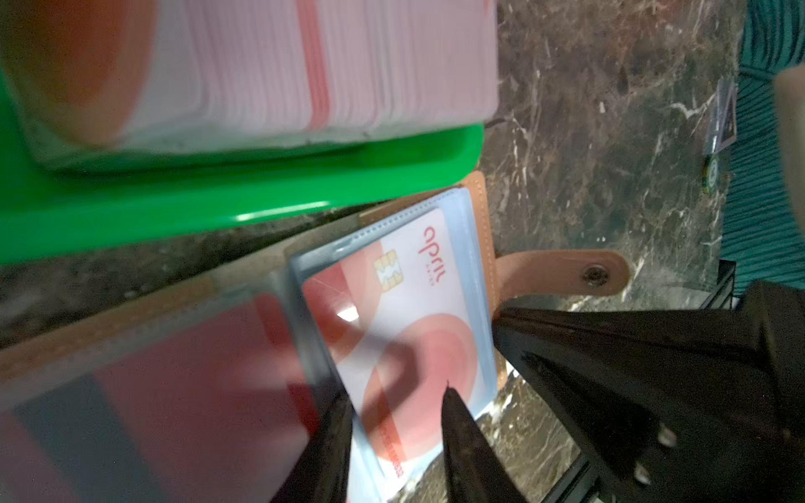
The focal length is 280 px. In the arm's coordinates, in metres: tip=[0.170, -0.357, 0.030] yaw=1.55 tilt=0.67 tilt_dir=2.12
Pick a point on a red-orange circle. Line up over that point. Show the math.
Red-orange circle: pixel (405, 332)
Where the gripper would land: (388, 397)
Offset right in the picture ≈ 0.007 m
Offset up in the picture ≈ 0.021 m
Picture right, in the arm's axes = (cos(yaw), sin(yaw)) = (cos(1.55), sin(1.55)) = (0.021, 1.000)
Picture up, in the arm's axes = (-sin(yaw), cos(yaw)) = (-1.000, 0.021)
Move = offset right × picture right + offset up × picture up = 0.007 × (0.021, 1.000) + 0.021 × (-1.000, 0.021) = (-0.021, 0.007) m
Goal = tip + move = (0.170, -0.357) + (-0.021, 0.007) = (0.149, -0.350) m
Distance to move = √((-0.021)² + 0.007²) = 0.022 m
Lined up already (within 0.02 m)? 0.022 ≥ 0.02, so no
